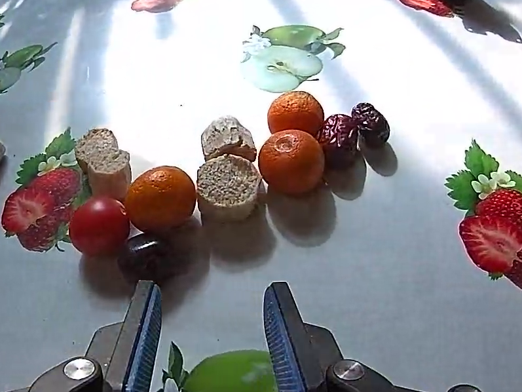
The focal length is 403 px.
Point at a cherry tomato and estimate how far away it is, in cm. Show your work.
Position in the image: (97, 226)
Edge pixels: (97, 195), (100, 257)
Span in the image = sqrt((100 - 97)**2 + (257 - 195)**2) = 62 px
Physical span ~ 3.0 cm
Depth = focal length * physical span / span in the image = 403 * 3.0 / 62 = 19.5 cm
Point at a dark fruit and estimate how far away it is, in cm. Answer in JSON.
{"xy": [145, 255], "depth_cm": 17.6}
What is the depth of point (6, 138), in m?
0.28
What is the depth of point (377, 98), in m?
0.24
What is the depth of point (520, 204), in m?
0.17
